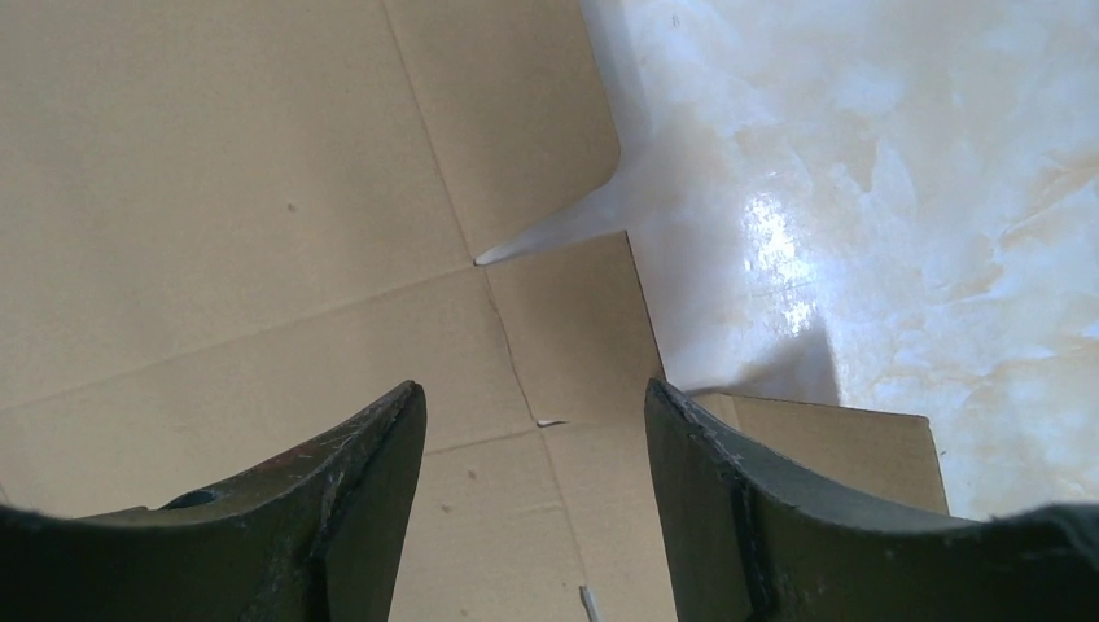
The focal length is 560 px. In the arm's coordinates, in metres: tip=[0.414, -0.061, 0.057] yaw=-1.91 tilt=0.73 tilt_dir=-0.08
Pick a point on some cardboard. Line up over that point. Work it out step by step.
Cardboard: at (272, 156)
Spot straight below the gripper: (562, 357)
Error right in the picture ≈ -0.102 m
Error up in the picture ≈ 0.066 m
Picture right, in the arm's axes = (cos(yaw), sin(yaw)) = (cos(-1.91), sin(-1.91)) = (-0.333, -0.943)
Picture up, in the arm's axes = (-sin(yaw), cos(yaw)) = (0.943, -0.333)
Move = error right × picture right + error up × picture up = -0.102 × (-0.333, -0.943) + 0.066 × (0.943, -0.333) = (0.096, 0.074) m
Goal = tip + move = (0.414, -0.061) + (0.096, 0.074) = (0.510, 0.013) m
Length of the move = √(0.096² + 0.074²) = 0.121 m
Lined up before moving (within 0.02 m)? 0.121 ≥ 0.02, so no
